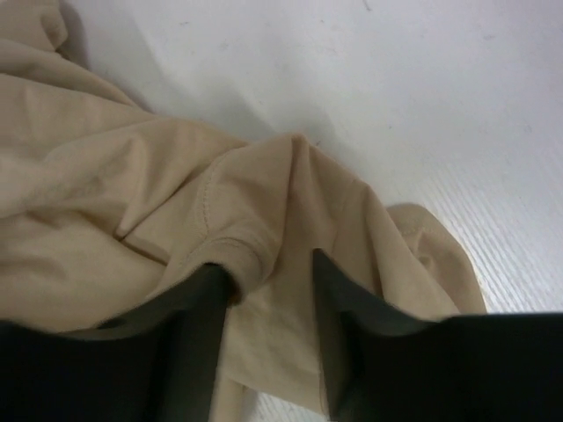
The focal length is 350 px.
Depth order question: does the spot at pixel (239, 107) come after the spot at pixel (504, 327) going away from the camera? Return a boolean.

True

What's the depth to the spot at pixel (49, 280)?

162 millimeters

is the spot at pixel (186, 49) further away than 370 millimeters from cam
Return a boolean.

False

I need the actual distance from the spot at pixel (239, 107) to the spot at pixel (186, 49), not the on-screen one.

57 millimeters

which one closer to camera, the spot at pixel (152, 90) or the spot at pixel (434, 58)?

The spot at pixel (434, 58)

